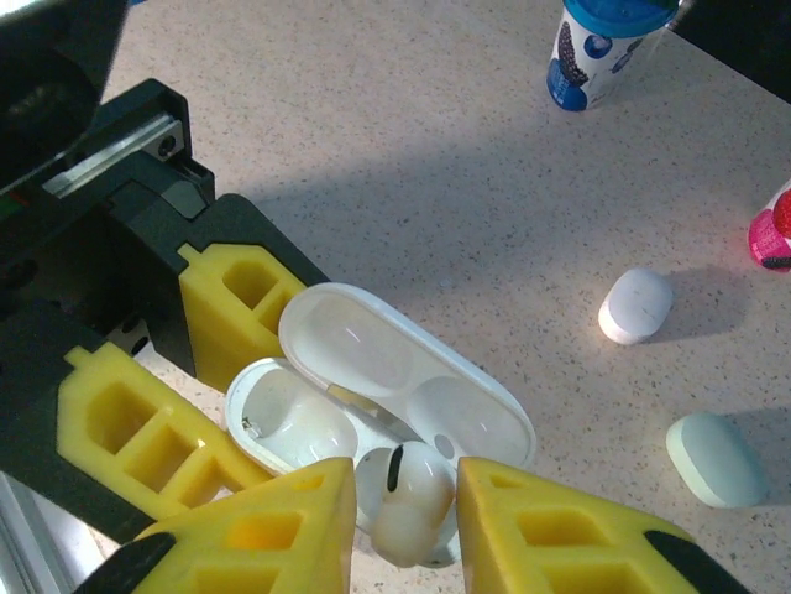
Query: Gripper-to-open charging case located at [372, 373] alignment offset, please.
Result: left: 0.6 cm, then up: 1.5 cm
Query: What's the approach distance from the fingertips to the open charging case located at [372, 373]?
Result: 1.4 cm
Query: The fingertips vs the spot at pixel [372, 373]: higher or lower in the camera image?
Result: lower
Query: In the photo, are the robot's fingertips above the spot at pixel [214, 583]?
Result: yes
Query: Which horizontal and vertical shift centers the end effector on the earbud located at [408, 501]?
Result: right: 0.1 cm, then down: 0.7 cm
